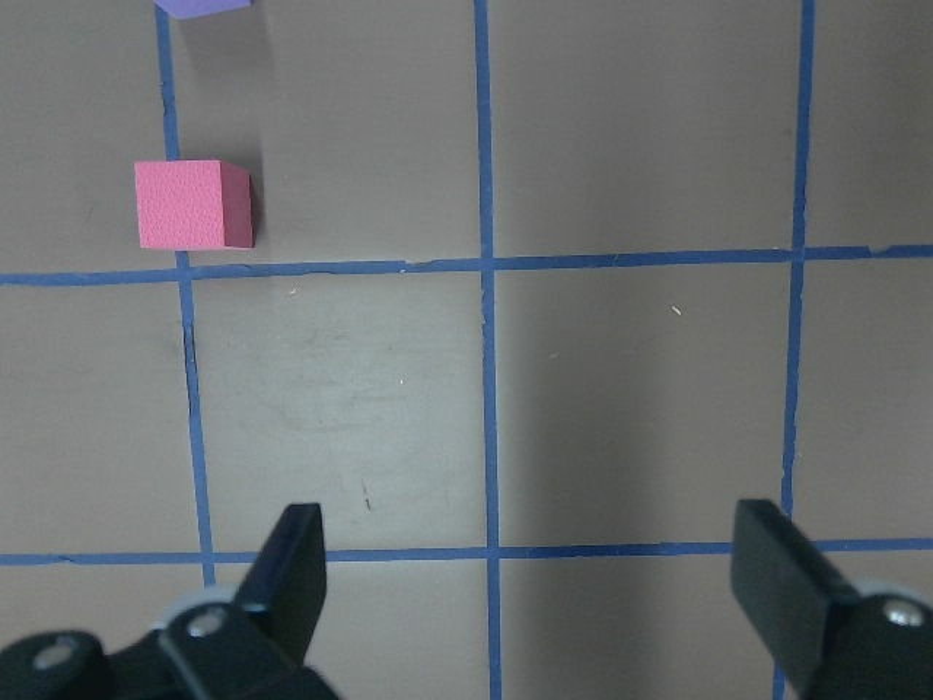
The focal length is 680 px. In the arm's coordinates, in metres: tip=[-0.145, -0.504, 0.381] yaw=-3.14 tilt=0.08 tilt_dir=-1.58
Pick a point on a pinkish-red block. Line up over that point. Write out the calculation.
Pinkish-red block: pixel (193, 203)
Spot straight below the gripper: (504, 337)
Offset right in the image ≈ -0.214 m
Offset up in the image ≈ 0.103 m
Image right, in the arm's axes = (cos(yaw), sin(yaw)) = (cos(-3.14), sin(-3.14)) = (-1.000, -0.002)
Image up, in the arm's axes = (-sin(yaw), cos(yaw)) = (0.002, -1.000)
Move = offset right × image right + offset up × image up = -0.214 × (-1.000, -0.002) + 0.103 × (0.002, -1.000) = (0.214, -0.103) m
New position = tip + move = (-0.145, -0.504) + (0.214, -0.103) = (0.069, -0.607) m
Length of the move = √(0.214² + (-0.103)²) = 0.237 m
Lined up to begin with (within 0.02 m)? 0.237 ≥ 0.02, so no
